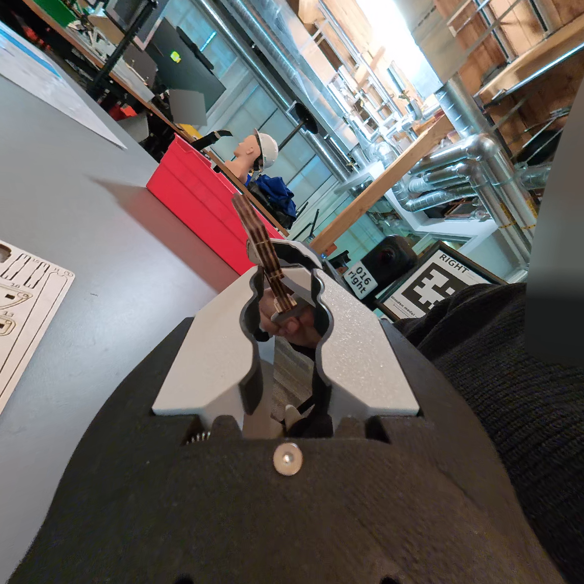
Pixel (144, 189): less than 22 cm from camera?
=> no
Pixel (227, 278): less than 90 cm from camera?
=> yes
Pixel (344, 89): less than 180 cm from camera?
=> no
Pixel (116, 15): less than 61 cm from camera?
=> no
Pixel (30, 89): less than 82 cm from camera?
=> yes
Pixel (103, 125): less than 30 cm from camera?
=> no
